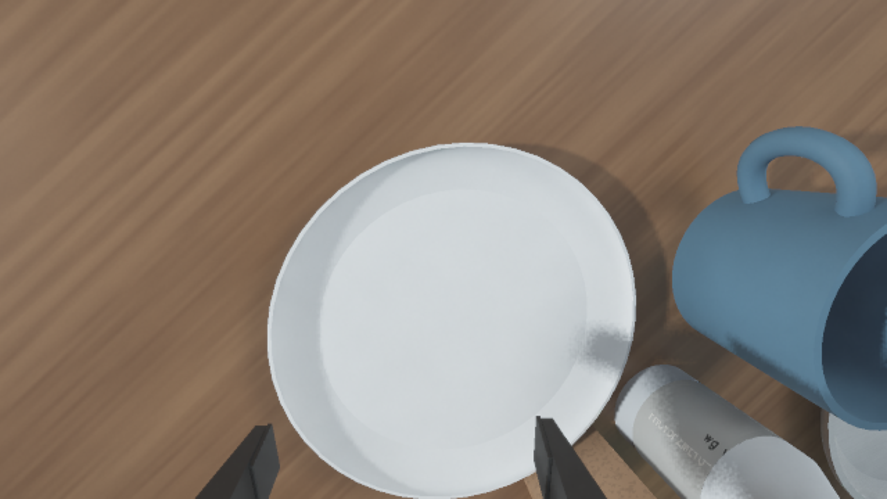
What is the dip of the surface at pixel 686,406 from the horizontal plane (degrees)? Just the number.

90

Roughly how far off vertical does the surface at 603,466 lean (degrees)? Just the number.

0

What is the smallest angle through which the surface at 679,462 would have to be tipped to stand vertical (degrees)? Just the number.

0

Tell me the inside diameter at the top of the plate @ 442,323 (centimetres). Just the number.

14.5

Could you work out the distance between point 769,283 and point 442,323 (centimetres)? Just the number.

11.7

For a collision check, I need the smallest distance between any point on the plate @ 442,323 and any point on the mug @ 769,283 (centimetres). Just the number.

2.5

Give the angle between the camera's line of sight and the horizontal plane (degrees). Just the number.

72

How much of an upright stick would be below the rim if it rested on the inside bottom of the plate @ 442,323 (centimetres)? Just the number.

0.9

